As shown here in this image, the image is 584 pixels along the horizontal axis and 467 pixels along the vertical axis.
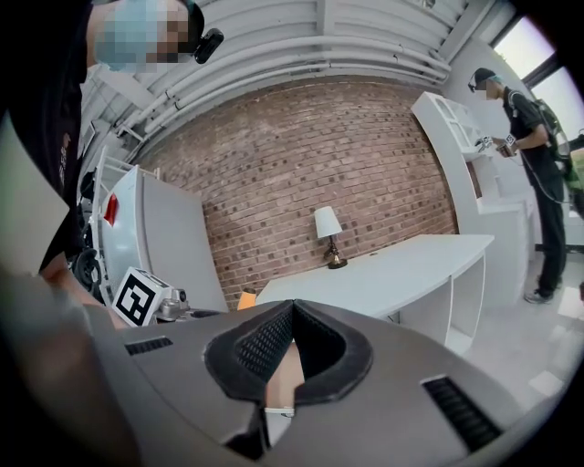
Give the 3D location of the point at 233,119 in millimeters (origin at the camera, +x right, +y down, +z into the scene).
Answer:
(-571, -1083, 1050)

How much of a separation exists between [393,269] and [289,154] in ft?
3.374

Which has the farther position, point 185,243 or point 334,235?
point 334,235

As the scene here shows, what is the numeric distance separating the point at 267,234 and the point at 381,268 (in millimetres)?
756

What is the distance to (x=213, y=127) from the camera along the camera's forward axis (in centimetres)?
106.3

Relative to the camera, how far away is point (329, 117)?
98.2 centimetres

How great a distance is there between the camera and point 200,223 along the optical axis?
90.9 cm

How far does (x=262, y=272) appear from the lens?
990mm

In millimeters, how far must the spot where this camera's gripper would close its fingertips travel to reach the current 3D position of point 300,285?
674

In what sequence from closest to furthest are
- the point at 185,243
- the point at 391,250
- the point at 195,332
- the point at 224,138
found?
the point at 195,332
the point at 185,243
the point at 391,250
the point at 224,138

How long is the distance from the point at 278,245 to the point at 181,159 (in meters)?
1.342

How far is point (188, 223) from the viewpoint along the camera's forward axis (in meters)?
0.780

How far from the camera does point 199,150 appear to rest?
3.497 feet

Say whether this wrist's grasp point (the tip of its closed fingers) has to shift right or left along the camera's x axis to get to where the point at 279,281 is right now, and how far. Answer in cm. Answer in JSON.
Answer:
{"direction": "left", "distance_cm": 7.8}

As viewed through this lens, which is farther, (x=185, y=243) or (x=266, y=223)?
(x=266, y=223)

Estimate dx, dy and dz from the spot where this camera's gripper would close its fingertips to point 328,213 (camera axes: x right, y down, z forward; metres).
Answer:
(0.228, -0.158, 0.722)

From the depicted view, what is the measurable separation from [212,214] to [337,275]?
3.383ft

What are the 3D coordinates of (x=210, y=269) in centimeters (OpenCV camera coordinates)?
(-59.1, 28.0, 88.7)

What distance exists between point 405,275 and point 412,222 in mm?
755

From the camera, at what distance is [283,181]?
39.17 inches

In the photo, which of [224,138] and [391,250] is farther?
[224,138]

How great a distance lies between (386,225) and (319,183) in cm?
60.4

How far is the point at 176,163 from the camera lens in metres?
1.086

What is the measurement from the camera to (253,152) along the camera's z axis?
1019 mm

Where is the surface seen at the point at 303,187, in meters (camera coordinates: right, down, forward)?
(0.082, -0.321, 0.983)

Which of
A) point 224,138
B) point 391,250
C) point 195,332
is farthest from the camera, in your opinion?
point 224,138

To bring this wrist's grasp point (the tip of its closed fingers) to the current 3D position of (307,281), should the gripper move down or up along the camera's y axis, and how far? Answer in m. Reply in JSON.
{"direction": "down", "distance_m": 0.240}
